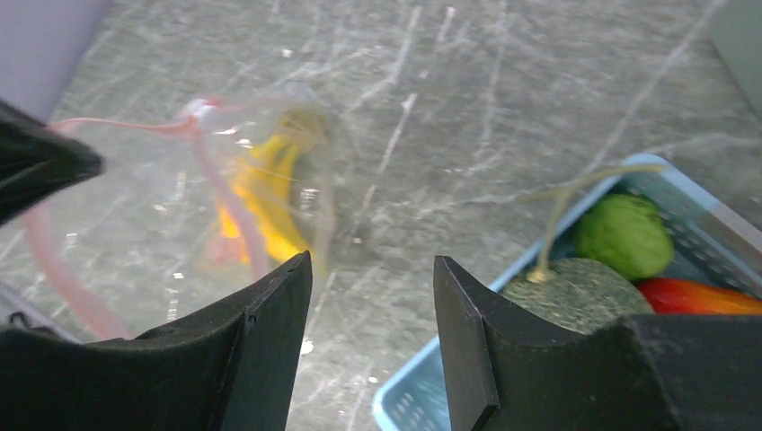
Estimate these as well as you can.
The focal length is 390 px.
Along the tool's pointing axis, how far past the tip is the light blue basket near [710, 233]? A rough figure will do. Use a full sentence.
The approach-axis offset between the TCP and the light blue basket near [710, 233] is 10 cm.
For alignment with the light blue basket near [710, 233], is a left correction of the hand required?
No
